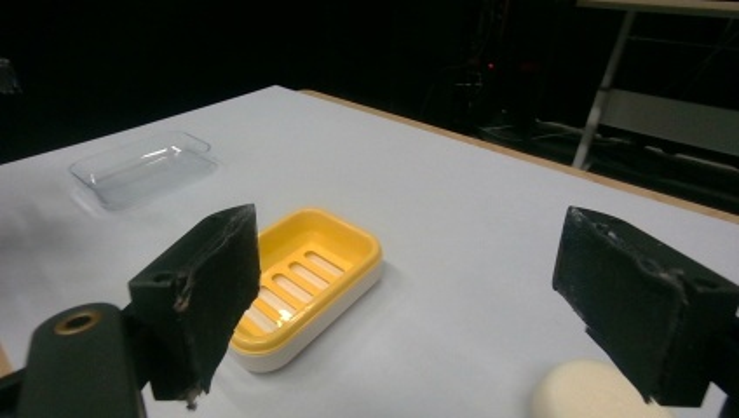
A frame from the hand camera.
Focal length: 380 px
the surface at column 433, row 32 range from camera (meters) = 1.58
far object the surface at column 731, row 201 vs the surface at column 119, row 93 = surface at column 731, row 201
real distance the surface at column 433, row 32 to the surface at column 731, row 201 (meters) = 1.40
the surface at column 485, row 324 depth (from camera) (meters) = 0.28
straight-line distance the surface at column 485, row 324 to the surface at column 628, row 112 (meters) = 1.67
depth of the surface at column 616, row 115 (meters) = 1.58
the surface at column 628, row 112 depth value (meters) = 1.54
